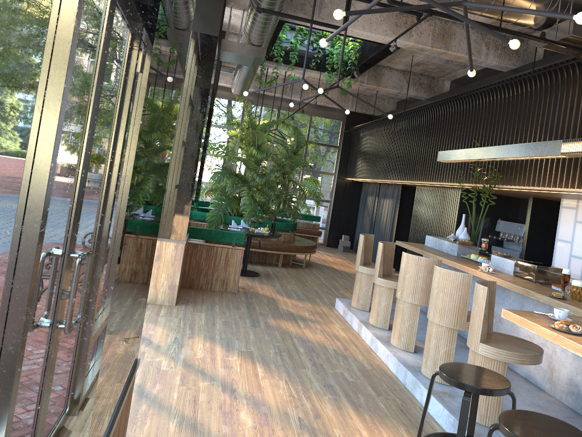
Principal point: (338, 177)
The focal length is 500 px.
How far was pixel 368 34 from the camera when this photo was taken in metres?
7.39

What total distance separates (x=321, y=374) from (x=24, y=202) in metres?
3.78

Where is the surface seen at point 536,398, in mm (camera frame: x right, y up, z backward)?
(1699, -1890, -4329)

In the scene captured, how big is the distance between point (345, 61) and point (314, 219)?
5803 millimetres

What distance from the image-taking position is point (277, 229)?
1023cm

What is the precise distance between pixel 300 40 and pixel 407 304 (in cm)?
652

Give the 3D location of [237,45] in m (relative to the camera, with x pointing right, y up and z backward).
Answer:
(-1.43, 1.86, -7.09)

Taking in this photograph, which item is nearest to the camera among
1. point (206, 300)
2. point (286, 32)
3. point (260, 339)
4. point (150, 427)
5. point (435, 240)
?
point (150, 427)

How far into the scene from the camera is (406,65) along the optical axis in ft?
34.5

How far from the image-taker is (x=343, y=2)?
723cm

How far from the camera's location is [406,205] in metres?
12.0

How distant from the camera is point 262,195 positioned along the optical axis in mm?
11419

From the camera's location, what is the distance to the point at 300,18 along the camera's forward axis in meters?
5.10

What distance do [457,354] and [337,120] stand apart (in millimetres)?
10363

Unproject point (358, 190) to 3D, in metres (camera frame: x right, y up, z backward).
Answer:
(0.58, -0.38, -14.91)

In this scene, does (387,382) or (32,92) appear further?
(387,382)

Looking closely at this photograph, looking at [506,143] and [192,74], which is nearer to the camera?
[192,74]

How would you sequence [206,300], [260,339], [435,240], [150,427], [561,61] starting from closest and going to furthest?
[150,427] < [260,339] < [561,61] < [206,300] < [435,240]

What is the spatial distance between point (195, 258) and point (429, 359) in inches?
152

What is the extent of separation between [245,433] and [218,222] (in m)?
6.77

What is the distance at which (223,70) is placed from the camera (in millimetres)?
12334

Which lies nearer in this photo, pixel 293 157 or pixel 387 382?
pixel 387 382

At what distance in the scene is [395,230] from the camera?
39.1 ft
